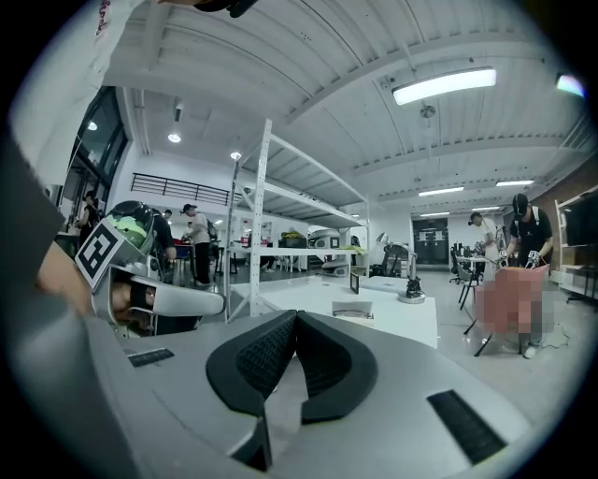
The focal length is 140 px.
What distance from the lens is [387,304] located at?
58.9cm

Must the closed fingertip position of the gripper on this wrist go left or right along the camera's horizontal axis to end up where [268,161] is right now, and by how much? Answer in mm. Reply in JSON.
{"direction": "left", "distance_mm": 284}

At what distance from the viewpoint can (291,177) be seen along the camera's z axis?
153.4cm

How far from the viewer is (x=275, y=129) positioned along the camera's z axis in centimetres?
189.5

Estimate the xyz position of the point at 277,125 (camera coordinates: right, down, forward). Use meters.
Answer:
(-0.328, -1.741, 1.816)

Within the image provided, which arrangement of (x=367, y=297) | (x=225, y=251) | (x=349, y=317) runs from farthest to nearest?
(x=225, y=251)
(x=367, y=297)
(x=349, y=317)

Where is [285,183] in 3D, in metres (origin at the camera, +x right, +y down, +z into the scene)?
(-0.174, -0.695, 1.701)

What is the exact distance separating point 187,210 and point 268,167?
6.146 ft

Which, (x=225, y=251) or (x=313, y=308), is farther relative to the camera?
(x=225, y=251)

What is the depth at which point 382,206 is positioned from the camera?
482.0 centimetres

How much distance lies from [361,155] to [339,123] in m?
0.974

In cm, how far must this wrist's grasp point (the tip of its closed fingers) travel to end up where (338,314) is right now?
47.5

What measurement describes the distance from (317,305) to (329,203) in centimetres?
205.9

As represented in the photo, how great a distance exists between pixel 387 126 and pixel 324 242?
6.762 ft

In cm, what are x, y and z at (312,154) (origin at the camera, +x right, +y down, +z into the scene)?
(26.4, -167.1, 255.0)

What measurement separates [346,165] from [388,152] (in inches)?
36.29

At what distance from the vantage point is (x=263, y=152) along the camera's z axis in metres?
0.848

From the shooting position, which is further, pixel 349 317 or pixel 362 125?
pixel 362 125

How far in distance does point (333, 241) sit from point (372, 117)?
6.234ft

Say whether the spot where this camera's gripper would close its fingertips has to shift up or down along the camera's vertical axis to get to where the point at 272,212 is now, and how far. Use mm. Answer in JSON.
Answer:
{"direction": "up", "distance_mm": 351}

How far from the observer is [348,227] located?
239.5 centimetres

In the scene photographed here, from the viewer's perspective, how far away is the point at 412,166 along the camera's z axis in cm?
243.9

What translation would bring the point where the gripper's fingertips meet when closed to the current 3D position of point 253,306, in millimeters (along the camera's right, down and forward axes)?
(-261, 344, 656)

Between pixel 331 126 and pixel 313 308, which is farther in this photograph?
pixel 331 126

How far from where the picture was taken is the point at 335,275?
1947mm

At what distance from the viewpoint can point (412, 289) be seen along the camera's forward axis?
57.9 cm

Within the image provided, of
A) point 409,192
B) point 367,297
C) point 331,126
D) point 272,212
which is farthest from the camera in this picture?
point 409,192
